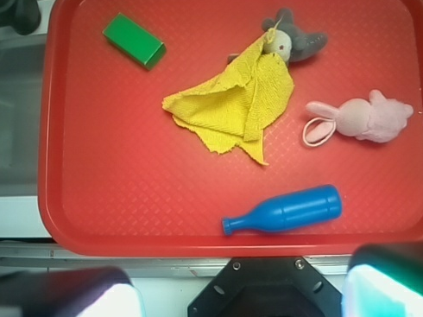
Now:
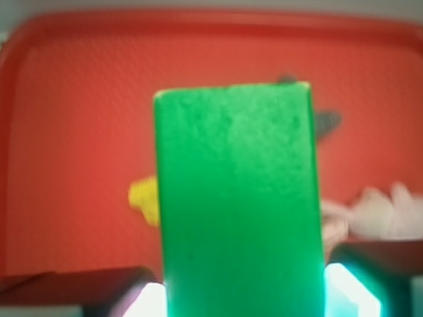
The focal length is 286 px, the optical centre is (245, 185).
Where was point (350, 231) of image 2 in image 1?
[337, 127]
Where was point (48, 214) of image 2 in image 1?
[98, 123]
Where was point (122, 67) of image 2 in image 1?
[154, 11]
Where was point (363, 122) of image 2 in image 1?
[347, 48]
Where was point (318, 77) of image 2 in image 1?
[310, 14]
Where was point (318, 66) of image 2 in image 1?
[309, 5]
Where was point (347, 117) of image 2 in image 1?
[334, 44]
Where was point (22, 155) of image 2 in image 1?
[77, 79]
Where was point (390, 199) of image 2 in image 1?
[368, 101]
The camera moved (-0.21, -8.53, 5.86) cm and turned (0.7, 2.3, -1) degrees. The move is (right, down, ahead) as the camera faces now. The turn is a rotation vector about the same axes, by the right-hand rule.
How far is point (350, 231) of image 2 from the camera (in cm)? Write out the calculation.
Same point in image 1: (337, 127)
Lens distortion: small
Corrected for the turn = (337, 127) rotated by (-0.7, -2.3, 1) degrees = (325, 133)
Shift in y = 133 - 231 = -98 px
Pixels from centre = 133 - 185 = -52 px
Depth = (focal length × move down - pixels from centre × move ahead) / shift = (286 × (-8.53) - (-52) × 5.86) / (-98) = (-2439.58 - (-304.72)) / (-98) = -2134.86 / (-98) = 21.8 cm
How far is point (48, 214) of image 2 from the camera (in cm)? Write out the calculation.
Same point in image 1: (98, 123)
Lens distortion: too large to triangulate
Depth ≈ 21.8 cm
